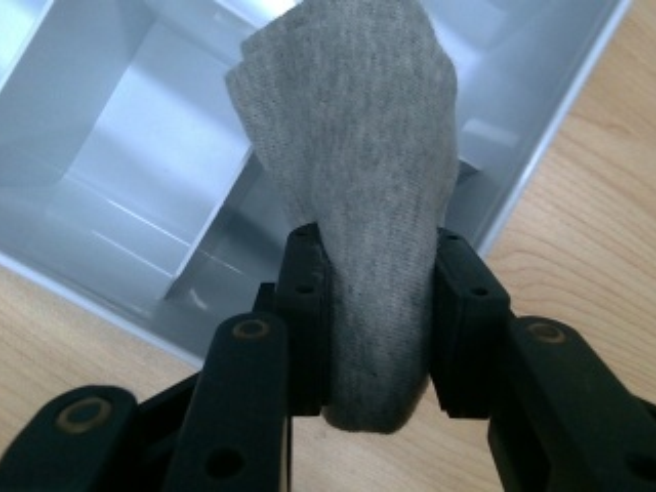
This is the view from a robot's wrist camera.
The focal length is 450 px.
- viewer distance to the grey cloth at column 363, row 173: 83 millimetres
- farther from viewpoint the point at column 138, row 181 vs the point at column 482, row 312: the point at column 138, row 181
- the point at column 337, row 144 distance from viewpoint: 85 millimetres
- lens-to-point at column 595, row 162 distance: 192 millimetres
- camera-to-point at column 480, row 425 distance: 195 millimetres
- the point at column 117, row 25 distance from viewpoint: 146 millimetres
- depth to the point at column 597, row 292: 197 millimetres
